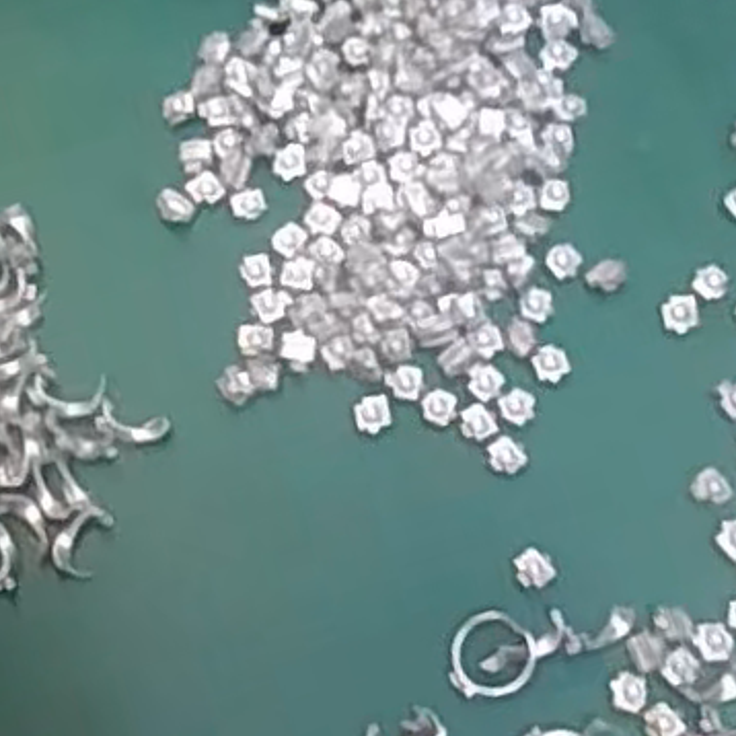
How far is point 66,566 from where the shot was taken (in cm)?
34.4

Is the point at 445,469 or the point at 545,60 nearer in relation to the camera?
the point at 445,469

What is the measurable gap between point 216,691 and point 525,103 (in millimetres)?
179

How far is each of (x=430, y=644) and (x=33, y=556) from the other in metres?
0.101

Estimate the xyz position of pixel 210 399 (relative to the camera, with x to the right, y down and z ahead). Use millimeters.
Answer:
(-41, 8, 360)

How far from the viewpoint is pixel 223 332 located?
1.203ft

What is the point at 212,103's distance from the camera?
0.385 metres

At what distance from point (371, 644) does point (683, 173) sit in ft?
0.509

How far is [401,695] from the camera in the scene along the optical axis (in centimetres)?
33.9

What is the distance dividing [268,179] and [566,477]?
4.44 inches

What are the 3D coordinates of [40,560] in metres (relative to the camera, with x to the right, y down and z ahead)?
(-0.082, 0.048, 0.343)

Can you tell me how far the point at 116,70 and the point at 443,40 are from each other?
0.299 feet

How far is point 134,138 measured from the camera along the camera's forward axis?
38.2 centimetres

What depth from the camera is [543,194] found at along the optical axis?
0.385m

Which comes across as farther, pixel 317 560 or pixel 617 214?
pixel 617 214

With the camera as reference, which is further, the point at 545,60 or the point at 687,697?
the point at 545,60

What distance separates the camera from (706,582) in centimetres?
35.4

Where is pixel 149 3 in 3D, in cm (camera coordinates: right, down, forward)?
(-6.2, -10.3, 39.8)

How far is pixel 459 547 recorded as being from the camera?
13.89 inches

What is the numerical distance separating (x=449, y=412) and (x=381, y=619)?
0.187 ft

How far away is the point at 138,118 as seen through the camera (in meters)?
0.384
